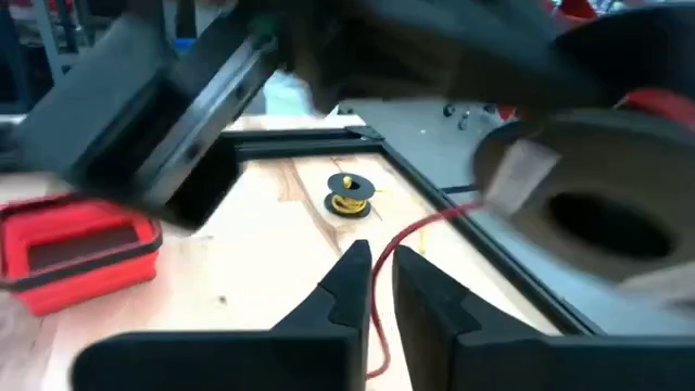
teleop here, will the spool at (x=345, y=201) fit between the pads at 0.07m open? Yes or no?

yes

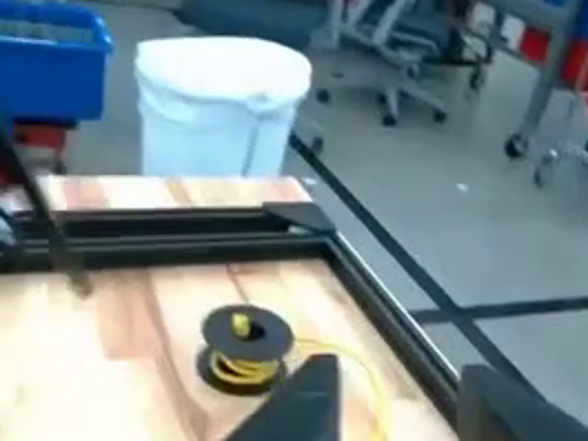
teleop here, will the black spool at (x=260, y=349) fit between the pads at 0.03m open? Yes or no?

no

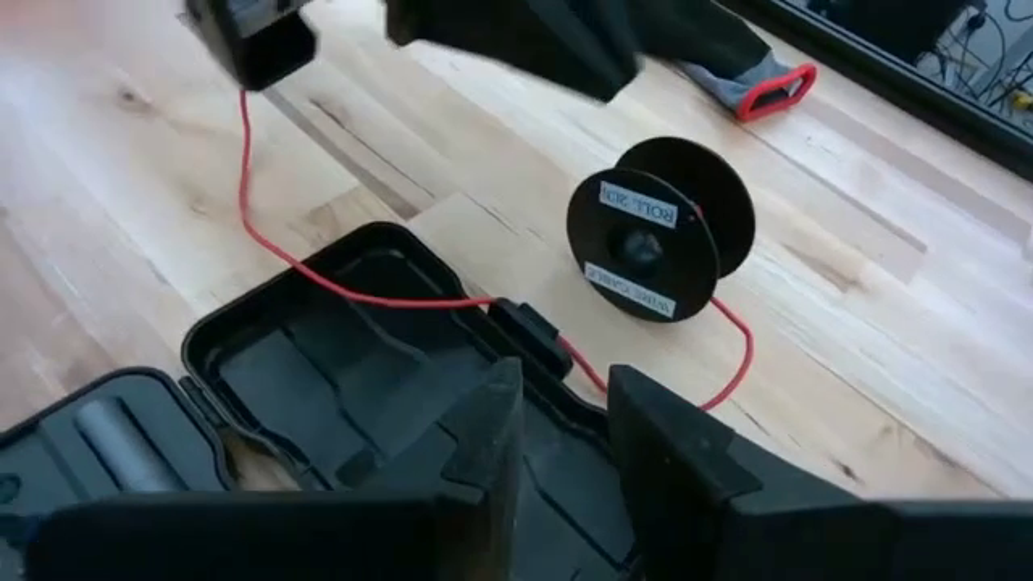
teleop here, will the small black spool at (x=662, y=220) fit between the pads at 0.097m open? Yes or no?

yes

